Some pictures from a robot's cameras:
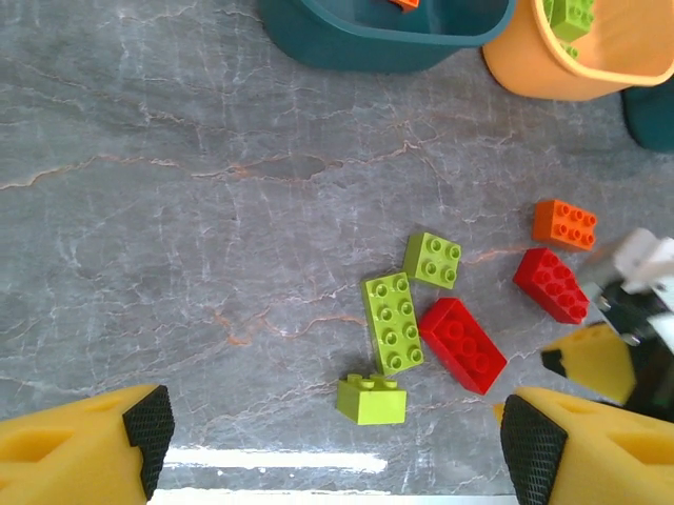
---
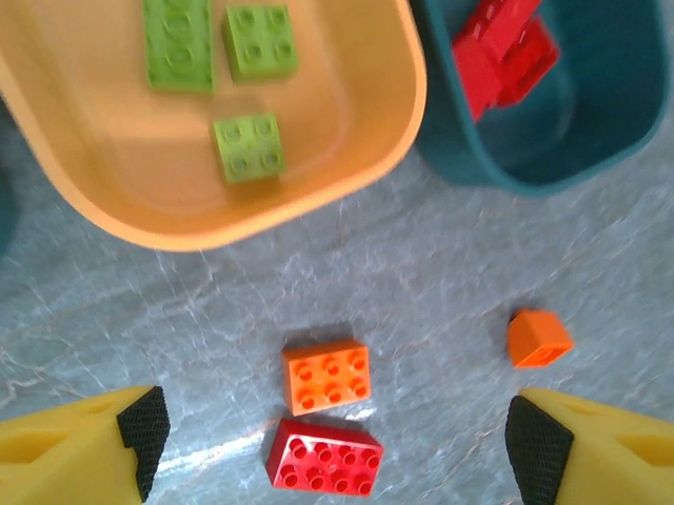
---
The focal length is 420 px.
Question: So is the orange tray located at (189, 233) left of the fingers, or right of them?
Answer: left

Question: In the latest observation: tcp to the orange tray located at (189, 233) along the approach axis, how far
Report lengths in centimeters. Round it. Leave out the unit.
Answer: 8

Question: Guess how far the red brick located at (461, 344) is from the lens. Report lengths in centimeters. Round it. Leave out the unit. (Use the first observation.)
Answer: 28

